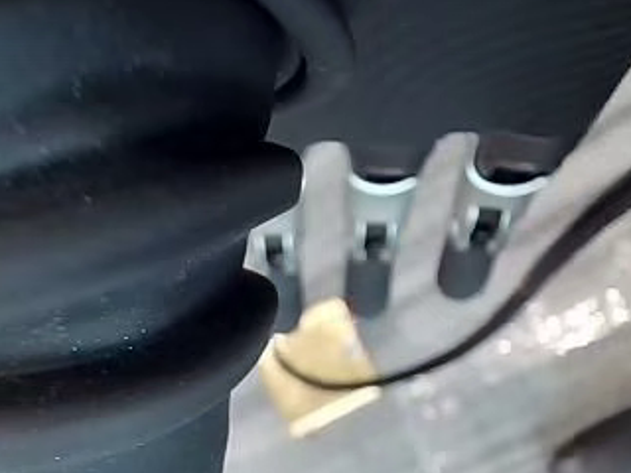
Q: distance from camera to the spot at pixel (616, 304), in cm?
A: 55.8 centimetres.
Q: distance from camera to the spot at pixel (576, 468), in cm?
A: 51.6 centimetres.
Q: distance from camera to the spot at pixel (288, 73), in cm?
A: 7.6 centimetres.
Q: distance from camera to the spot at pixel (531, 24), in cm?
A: 7.3 centimetres.
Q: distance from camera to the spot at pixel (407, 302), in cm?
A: 59.9 centimetres.
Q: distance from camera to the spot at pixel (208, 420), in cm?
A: 7.1 centimetres.
